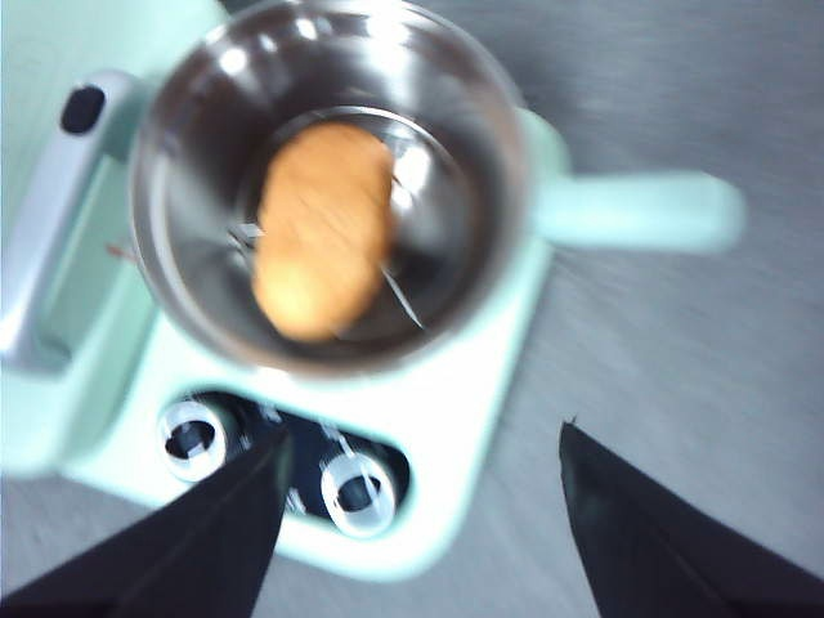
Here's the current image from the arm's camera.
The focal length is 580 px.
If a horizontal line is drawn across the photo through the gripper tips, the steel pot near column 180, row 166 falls above it.
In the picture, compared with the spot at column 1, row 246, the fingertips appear lower.
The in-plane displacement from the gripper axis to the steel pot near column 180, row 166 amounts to 0.093 meters left and 0.042 meters up.
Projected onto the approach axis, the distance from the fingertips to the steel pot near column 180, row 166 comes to 0.124 meters.
